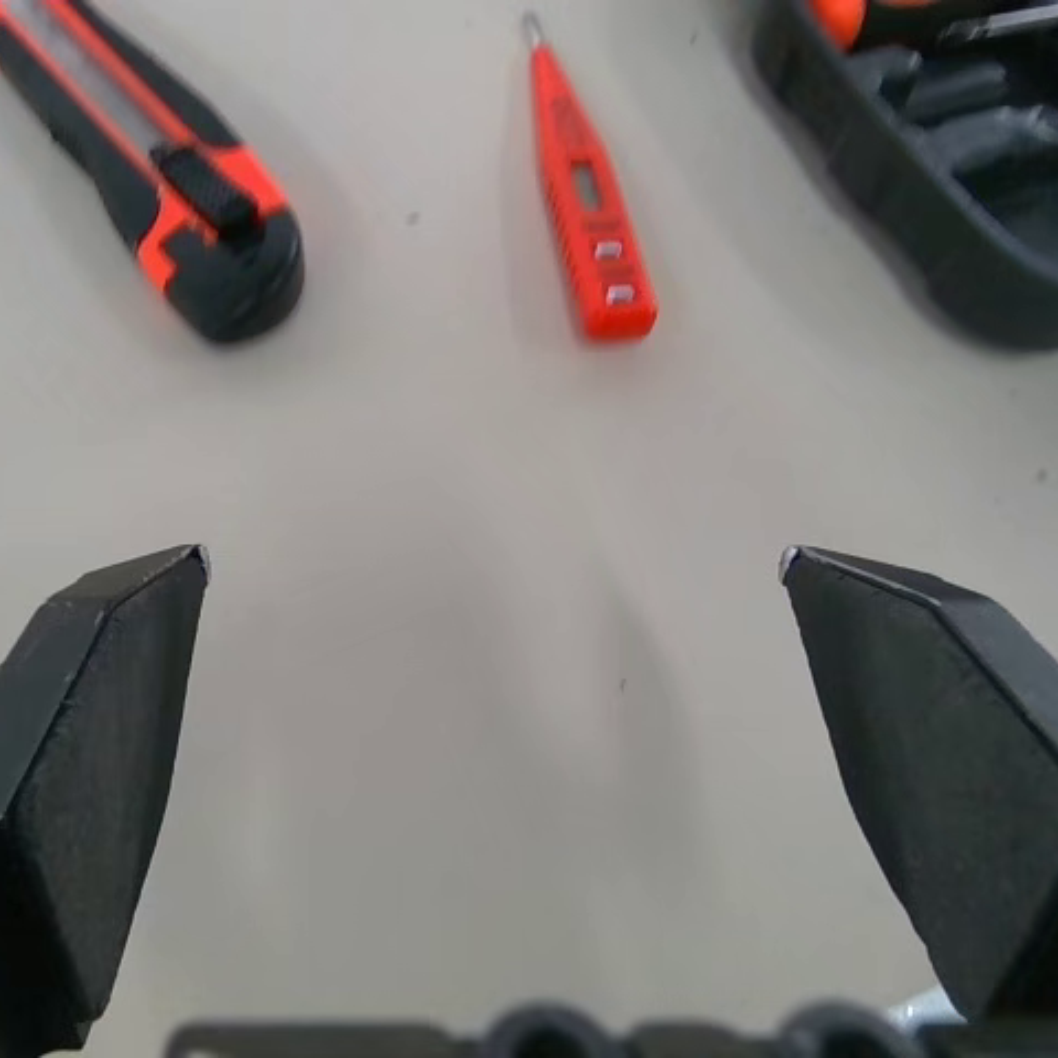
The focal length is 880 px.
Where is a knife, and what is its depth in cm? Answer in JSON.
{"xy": [146, 166], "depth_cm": 20.0}
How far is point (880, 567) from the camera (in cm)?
8.8
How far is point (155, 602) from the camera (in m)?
0.085
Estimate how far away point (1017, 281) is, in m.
0.195
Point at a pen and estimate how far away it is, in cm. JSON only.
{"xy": [585, 210], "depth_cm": 20.9}
